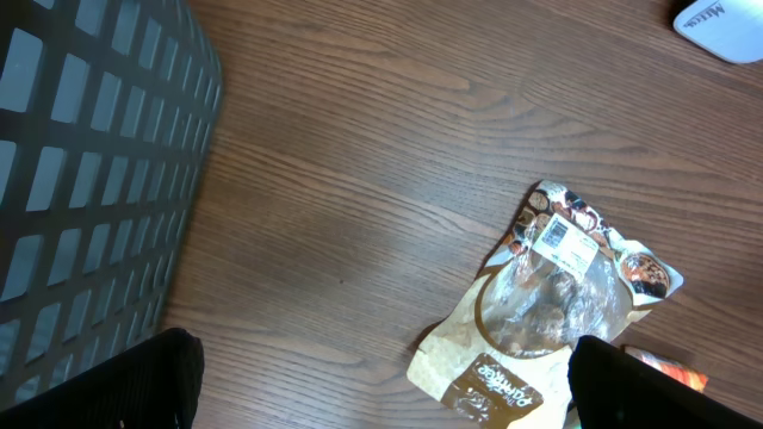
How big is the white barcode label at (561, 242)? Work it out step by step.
Real size ≈ 4.8 cm
Edges: (544, 231), (590, 262)
Size in pixels = √((590 − 544)² + (262 − 231)²) = 55 px
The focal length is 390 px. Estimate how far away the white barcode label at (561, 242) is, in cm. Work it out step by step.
Depth = focal length × real size ÷ size in pixels = 390 × 4.8 ÷ 55 = 34.0 cm
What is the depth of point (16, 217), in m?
0.146
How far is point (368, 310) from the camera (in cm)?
37.3
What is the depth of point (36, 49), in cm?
13.4
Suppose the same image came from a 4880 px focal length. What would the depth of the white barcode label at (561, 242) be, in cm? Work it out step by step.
Depth = focal length × real size ÷ size in pixels = 4880 × 4.8 ÷ 55 = 425.9 cm
